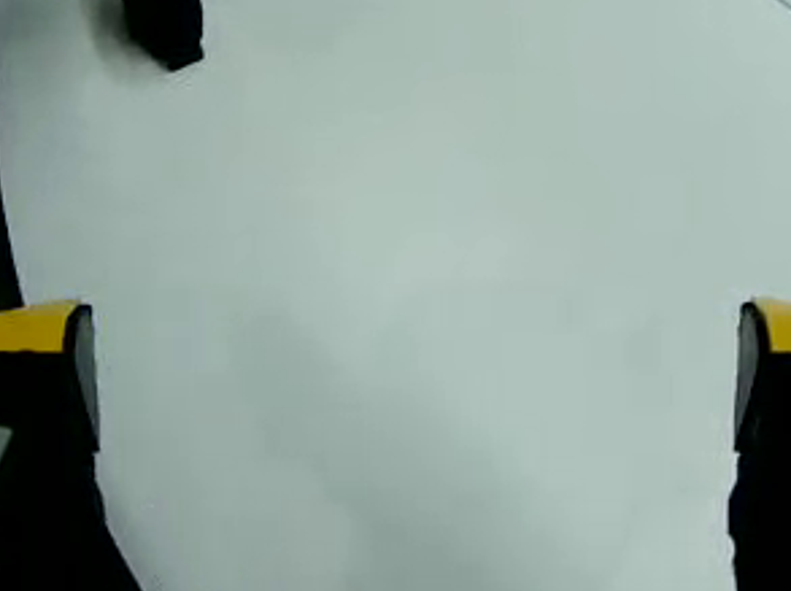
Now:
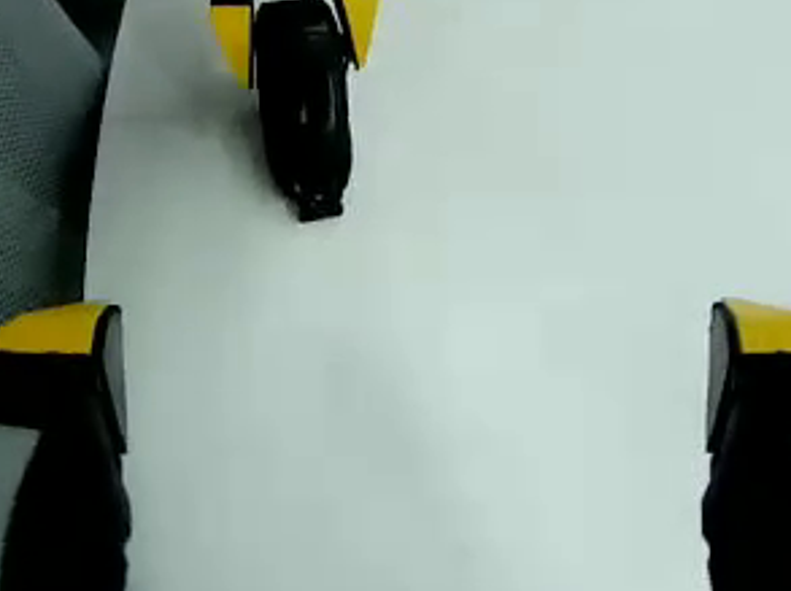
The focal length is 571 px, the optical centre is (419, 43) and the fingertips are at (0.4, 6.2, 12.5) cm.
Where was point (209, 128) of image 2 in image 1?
[79, 20]
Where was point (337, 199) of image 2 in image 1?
[196, 47]
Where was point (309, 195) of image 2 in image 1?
[172, 50]
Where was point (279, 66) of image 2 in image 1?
out of view
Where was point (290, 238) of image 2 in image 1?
[160, 88]
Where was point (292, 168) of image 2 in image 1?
[153, 26]
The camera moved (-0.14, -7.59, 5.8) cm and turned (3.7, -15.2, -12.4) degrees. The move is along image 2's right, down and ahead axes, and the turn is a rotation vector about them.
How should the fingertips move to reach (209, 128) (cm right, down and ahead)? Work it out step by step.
In image 1: (79, 20)
Lens distortion: too large to triangulate
Estimated depth ≈ 32.6 cm
Right of the camera ≈ -12.7 cm
Down from the camera ≈ 5.1 cm
Offset = (right, down, depth) - fingertips = (-12.7, 5.1, 32.6) - (0.4, 6.2, 12.5) = (-13.1, -1.1, 20.1) cm
Between the fingers? no
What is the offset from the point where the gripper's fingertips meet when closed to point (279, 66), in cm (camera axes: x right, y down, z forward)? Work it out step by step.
In image 1: out of view, so can't triangulate
Estimated depth ≈ 27.0 cm
Right of the camera = (x - centre x) × depth / focal length = (279 - 419) × 27.0 / 571 = -6.6 cm
Down from the camera = (y - centre y) × depth / focal length = (66 - 43) × 27.0 / 571 = 1.1 cm
Offset = (right, down, depth) - fingertips = (-6.6, 1.1, 27.0) - (0.4, 6.2, 12.5) = (-7.0, -5.1, 14.5) cm
Between the fingers? no
